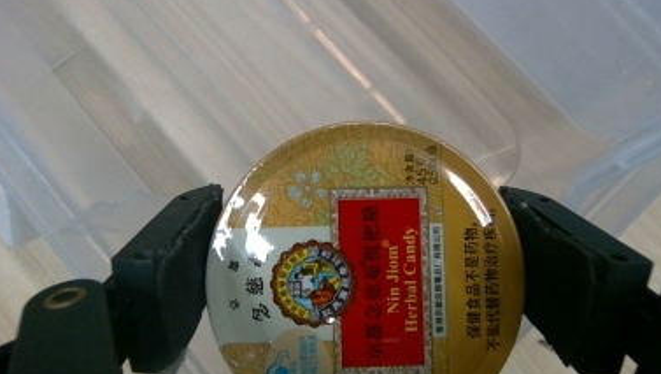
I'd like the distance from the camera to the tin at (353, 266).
That's 2.8 in.
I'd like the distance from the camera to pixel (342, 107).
That's 8.3 in.
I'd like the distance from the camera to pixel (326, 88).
That's 8.4 in.
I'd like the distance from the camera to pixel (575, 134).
That's 8.6 in.
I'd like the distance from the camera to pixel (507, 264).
That's 2.8 in.
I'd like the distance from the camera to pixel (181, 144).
That's 8.0 in.
